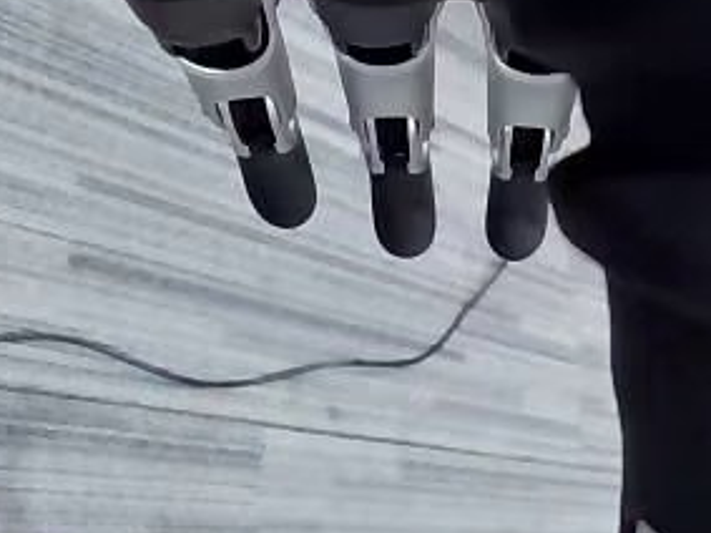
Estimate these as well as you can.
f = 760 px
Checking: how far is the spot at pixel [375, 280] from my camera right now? 79.3 cm.
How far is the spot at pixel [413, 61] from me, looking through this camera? Looks like 13.5 cm.
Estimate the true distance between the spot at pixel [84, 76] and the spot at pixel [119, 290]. 16.5 cm or so.
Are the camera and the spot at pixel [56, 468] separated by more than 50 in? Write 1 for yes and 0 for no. 0
